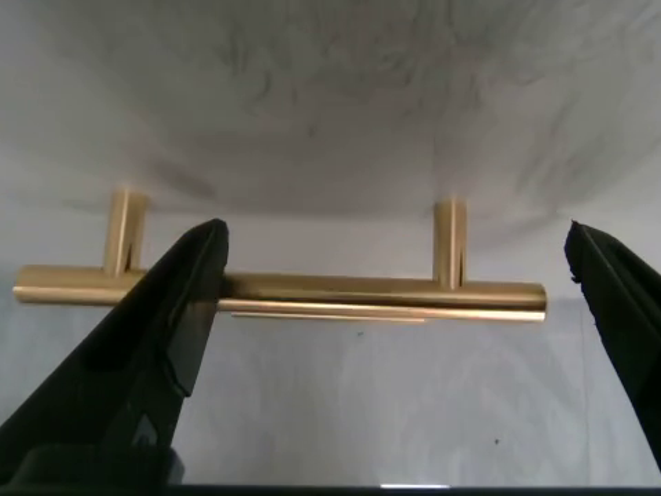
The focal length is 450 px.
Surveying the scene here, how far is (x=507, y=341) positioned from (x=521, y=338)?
0.056ft

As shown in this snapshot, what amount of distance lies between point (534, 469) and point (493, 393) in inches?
3.62

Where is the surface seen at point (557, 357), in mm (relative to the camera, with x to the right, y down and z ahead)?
(266, 129, 505)

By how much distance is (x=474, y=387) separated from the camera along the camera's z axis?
0.507 metres

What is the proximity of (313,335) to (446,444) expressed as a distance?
196mm

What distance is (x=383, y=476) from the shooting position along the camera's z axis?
497mm

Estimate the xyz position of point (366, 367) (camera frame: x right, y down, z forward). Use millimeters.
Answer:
(43, 139, 522)

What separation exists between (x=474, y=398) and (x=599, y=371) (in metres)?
0.152

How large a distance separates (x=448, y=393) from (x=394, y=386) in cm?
6.2

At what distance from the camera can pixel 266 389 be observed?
0.529 metres

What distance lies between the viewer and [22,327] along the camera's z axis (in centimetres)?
57.4

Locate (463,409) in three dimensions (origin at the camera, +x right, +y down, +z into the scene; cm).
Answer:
(15.2, 18.6, 50.3)

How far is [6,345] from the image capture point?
57.3cm

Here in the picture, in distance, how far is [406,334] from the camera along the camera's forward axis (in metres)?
0.524

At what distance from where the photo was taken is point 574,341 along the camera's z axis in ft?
1.665

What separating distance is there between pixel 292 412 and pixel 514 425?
10.00 inches

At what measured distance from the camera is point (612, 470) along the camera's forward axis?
1.553ft

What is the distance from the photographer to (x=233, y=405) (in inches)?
20.85
